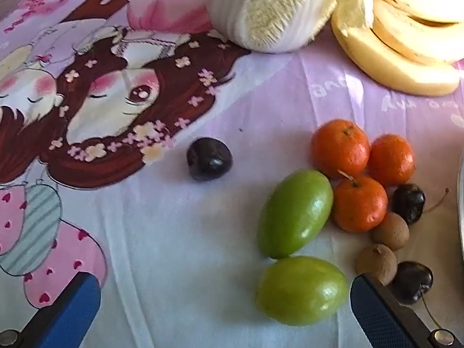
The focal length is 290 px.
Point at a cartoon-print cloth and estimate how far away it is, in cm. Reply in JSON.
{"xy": [43, 167], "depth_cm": 20.6}
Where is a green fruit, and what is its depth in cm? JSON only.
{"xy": [298, 205], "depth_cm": 15.8}
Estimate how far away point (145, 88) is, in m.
0.233
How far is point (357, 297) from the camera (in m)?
0.104
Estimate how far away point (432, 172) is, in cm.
19.5
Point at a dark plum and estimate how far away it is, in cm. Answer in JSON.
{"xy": [208, 158], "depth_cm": 18.4}
